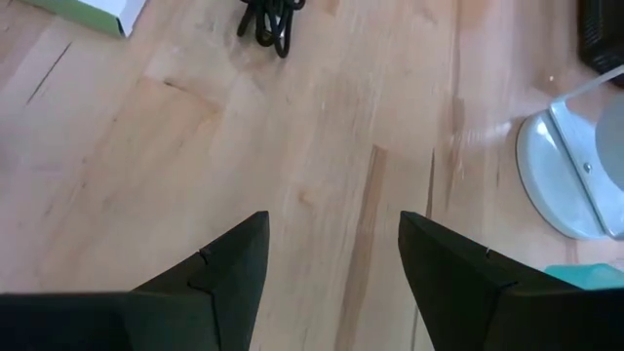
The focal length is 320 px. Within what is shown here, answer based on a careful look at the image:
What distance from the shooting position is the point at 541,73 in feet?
0.891

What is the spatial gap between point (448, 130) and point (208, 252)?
0.624 feet

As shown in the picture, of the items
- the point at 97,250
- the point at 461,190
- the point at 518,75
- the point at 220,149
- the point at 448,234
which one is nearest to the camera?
the point at 448,234

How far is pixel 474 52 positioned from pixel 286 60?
0.159m

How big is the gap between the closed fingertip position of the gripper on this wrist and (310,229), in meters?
0.057

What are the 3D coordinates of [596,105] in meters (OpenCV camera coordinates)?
(0.257, -0.062, 0.282)

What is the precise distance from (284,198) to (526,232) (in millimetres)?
171

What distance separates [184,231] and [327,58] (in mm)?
131

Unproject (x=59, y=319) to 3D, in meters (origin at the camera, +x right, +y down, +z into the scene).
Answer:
(-0.029, 0.017, 0.036)

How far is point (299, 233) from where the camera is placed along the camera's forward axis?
0.162 metres

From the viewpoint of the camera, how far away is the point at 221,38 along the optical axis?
6.96 inches

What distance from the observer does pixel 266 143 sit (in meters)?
0.169

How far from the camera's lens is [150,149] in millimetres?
148

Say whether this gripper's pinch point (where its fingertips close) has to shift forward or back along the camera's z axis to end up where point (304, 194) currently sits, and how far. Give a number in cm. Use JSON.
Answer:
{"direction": "forward", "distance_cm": 5.9}

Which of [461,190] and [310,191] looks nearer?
[310,191]

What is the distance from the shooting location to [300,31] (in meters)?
0.197

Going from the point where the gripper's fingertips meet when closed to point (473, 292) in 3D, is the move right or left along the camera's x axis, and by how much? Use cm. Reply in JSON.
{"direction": "right", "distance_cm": 2.4}

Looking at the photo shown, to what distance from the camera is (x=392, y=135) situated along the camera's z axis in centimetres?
19.9

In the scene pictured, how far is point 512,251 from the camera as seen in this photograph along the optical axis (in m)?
0.206

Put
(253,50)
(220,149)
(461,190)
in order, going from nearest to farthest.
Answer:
1. (220,149)
2. (253,50)
3. (461,190)

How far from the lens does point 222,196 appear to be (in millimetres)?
154

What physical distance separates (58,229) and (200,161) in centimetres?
6.3

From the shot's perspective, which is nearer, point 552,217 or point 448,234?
point 448,234

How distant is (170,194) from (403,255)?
0.106 meters

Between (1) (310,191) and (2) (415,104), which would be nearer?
(1) (310,191)

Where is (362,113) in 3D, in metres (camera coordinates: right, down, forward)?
(0.032, -0.037, 0.195)

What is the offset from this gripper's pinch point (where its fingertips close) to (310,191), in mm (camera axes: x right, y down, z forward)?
(-11, -9, 61)
